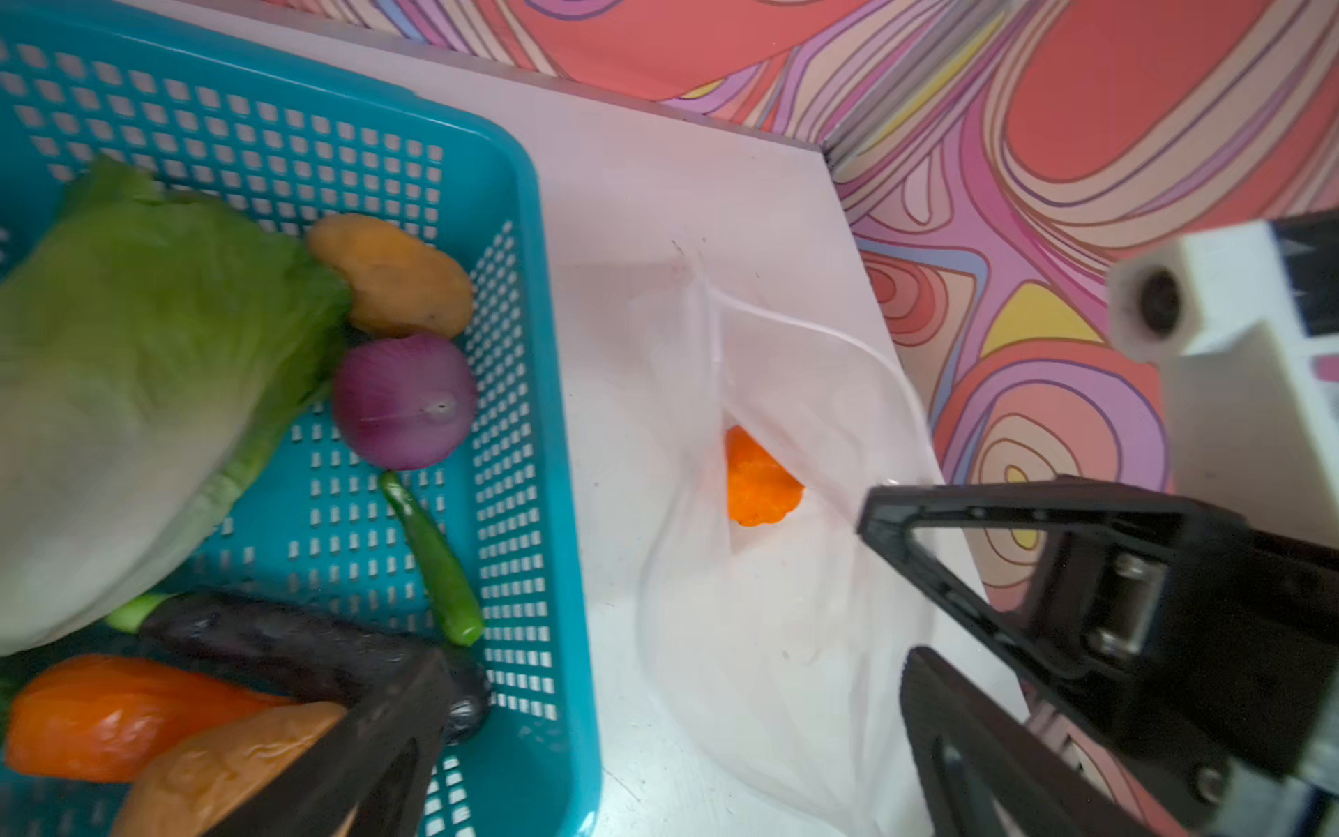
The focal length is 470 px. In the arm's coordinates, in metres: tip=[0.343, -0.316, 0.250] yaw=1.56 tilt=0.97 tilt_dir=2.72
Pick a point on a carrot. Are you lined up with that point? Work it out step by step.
Carrot: pixel (141, 707)
Going straight down, the gripper lands at: (477, 642)
Gap right in the picture: about -0.127 m
Gap up in the picture: about -0.018 m
Picture right, in the arm's axes = (cos(yaw), sin(yaw)) = (cos(1.56), sin(1.56)) = (0.011, 1.000)
Picture up, in the arm's axes = (-sin(yaw), cos(yaw)) = (-1.000, 0.011)
Move = gap right * picture right + gap up * picture up = -0.127 * (0.011, 1.000) + (-0.018) * (-1.000, 0.011) = (0.017, -0.127) m
Goal = tip + move = (0.343, -0.316) + (0.017, -0.127) = (0.360, -0.443) m
Length of the move = sqrt(0.017^2 + (-0.127)^2) = 0.128 m
Lined up (within 0.02 m)? 0.128 >= 0.02, so no
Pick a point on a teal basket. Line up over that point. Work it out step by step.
Teal basket: pixel (304, 141)
Going straight down, the gripper lands at: (477, 642)
Gap right in the picture: about -0.128 m
Gap up in the picture: about 0.230 m
Picture right, in the arm's axes = (cos(yaw), sin(yaw)) = (cos(1.56), sin(1.56)) = (0.011, 1.000)
Picture up, in the arm's axes = (-sin(yaw), cos(yaw)) = (-1.000, 0.011)
Move = gap right * picture right + gap up * picture up = -0.128 * (0.011, 1.000) + 0.230 * (-1.000, 0.011) = (-0.231, -0.125) m
Goal = tip + move = (0.343, -0.316) + (-0.231, -0.125) = (0.112, -0.441) m
Length of the move = sqrt((-0.231)^2 + (-0.125)^2) = 0.263 m
Already lined up (within 0.02 m)? 0.263 >= 0.02, so no
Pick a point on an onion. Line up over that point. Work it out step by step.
Onion: pixel (406, 393)
Going straight down, the gripper lands at: (477, 642)
Gap right in the picture: about -0.058 m
Gap up in the picture: about 0.113 m
Picture right, in the arm's axes = (cos(yaw), sin(yaw)) = (cos(1.56), sin(1.56)) = (0.011, 1.000)
Picture up, in the arm's axes = (-sin(yaw), cos(yaw)) = (-1.000, 0.011)
Move = gap right * picture right + gap up * picture up = -0.058 * (0.011, 1.000) + 0.113 * (-1.000, 0.011) = (-0.114, -0.057) m
Goal = tip + move = (0.343, -0.316) + (-0.114, -0.057) = (0.229, -0.373) m
Length of the move = sqrt((-0.114)^2 + (-0.057)^2) = 0.127 m
Already lined up (within 0.02 m)? 0.127 >= 0.02, so no
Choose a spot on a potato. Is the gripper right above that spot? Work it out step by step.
Potato: pixel (411, 286)
Going straight down, the gripper lands at: (477, 642)
Gap right in the picture: about -0.068 m
Gap up in the picture: about 0.176 m
Picture right, in the arm's axes = (cos(yaw), sin(yaw)) = (cos(1.56), sin(1.56)) = (0.011, 1.000)
Picture up, in the arm's axes = (-sin(yaw), cos(yaw)) = (-1.000, 0.011)
Move = gap right * picture right + gap up * picture up = -0.068 * (0.011, 1.000) + 0.176 * (-1.000, 0.011) = (-0.177, -0.066) m
Goal = tip + move = (0.343, -0.316) + (-0.177, -0.066) = (0.166, -0.382) m
Length of the move = sqrt((-0.177)^2 + (-0.066)^2) = 0.189 m
Lined up (within 0.02 m)? 0.189 >= 0.02, so no
